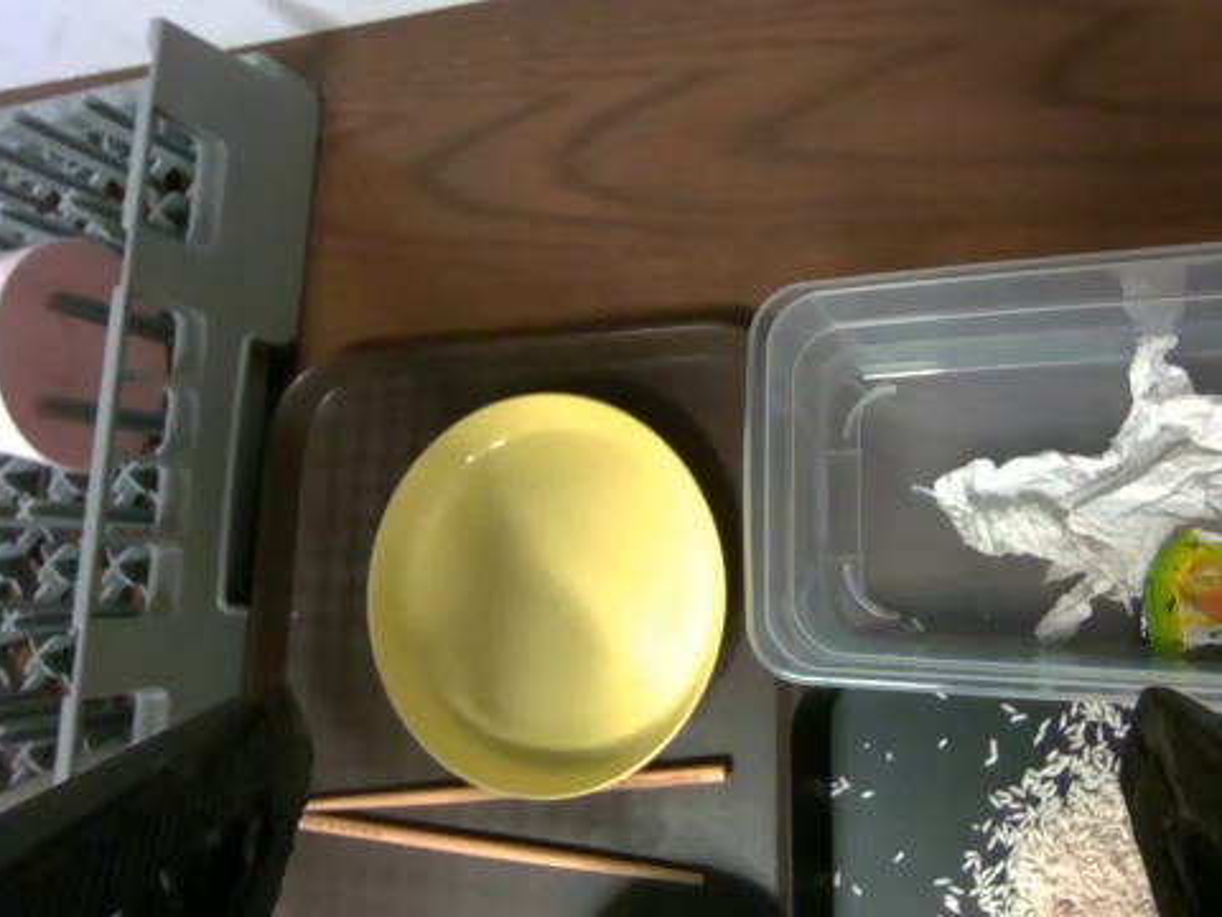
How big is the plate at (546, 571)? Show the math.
Real span ≈ 18.6 cm
Edges: (547, 396), (547, 798)
Span in the image = 798 - 396 = 402 px
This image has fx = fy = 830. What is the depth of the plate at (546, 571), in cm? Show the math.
Distance from the camera = focal length * real span / span in the image = 830 * 18.6 / 402 = 38.4 cm
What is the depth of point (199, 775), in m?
0.08
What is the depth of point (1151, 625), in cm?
29.6
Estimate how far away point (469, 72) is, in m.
0.47
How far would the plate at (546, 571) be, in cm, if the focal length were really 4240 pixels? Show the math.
Distance from the camera = focal length * real span / span in the image = 4240 * 18.6 / 402 = 196.2 cm
